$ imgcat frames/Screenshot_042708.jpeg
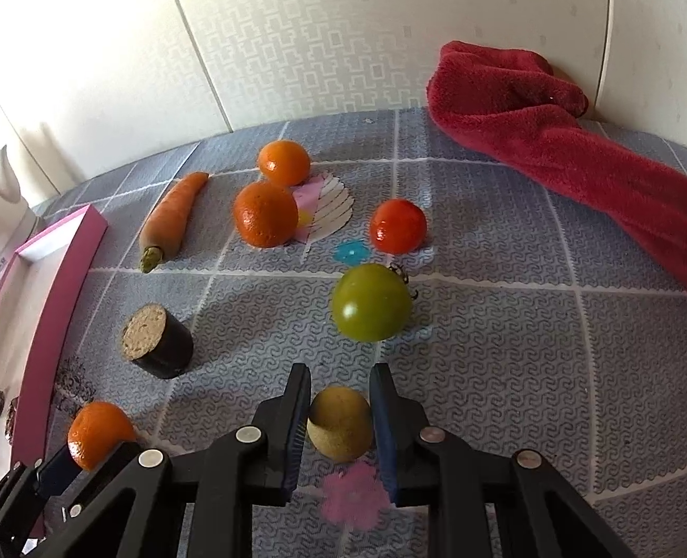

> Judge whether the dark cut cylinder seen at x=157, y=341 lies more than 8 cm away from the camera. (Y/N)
Y
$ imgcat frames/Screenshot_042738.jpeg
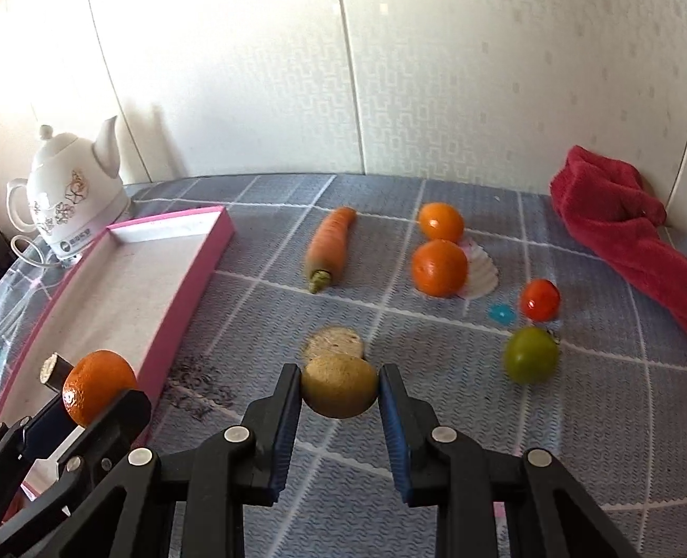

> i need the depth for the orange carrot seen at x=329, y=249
I'd say 23.4 cm.
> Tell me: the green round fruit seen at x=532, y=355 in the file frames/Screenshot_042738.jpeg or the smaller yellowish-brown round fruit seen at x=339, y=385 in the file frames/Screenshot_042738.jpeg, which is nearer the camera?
It looks like the smaller yellowish-brown round fruit is nearer.
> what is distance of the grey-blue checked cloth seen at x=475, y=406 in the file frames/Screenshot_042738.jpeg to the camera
About 16.4 cm.
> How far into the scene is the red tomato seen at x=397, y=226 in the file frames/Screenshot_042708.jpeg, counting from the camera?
Roughly 15.8 cm from the viewpoint.
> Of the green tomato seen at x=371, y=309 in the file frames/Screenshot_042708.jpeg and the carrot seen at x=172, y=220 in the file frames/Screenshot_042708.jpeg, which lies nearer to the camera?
The green tomato, I think.
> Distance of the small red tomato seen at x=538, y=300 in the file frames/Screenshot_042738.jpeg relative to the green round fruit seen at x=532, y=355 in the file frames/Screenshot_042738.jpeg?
5.0 cm
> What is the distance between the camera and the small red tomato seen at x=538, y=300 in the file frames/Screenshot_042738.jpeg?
The camera is 18.6 cm from the small red tomato seen at x=538, y=300 in the file frames/Screenshot_042738.jpeg.
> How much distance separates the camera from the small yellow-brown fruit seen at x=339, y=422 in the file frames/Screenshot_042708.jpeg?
The camera is 10.5 cm from the small yellow-brown fruit seen at x=339, y=422 in the file frames/Screenshot_042708.jpeg.
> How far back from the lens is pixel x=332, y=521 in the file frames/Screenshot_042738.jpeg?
The depth is 13.0 cm.
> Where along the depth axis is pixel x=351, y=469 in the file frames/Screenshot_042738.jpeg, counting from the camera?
Approximately 15.0 cm.
